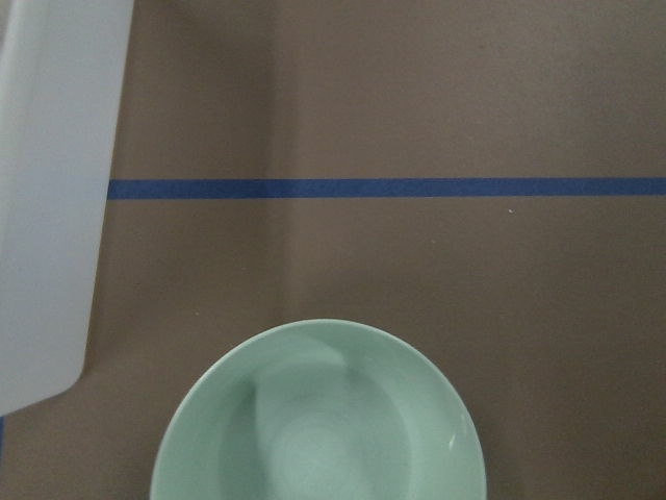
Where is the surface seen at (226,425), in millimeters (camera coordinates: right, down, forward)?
(-46, 74, 209)

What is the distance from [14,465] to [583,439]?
0.253 m

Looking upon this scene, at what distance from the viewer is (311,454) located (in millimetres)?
213

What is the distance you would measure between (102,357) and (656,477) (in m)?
0.263

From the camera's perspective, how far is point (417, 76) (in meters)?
0.259

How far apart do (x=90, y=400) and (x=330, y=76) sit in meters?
0.193

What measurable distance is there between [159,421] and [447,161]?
185 millimetres

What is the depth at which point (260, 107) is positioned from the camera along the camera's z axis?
246mm

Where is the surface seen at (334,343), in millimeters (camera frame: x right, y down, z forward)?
(0, 39, 207)

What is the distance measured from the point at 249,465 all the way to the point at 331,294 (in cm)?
8.3

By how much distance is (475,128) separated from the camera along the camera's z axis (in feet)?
0.839

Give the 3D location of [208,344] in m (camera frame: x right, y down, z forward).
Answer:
(-0.057, 0.041, 0.220)

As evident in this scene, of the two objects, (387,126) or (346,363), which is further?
(387,126)

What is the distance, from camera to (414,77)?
25.8 centimetres

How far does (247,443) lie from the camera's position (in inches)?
8.28

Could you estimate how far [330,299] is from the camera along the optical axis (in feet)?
0.753

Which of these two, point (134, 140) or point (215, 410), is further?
point (134, 140)

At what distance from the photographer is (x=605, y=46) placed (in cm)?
27.5

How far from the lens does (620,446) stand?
22.9 cm

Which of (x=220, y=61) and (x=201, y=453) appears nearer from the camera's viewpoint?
(x=201, y=453)

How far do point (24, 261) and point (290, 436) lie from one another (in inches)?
5.03
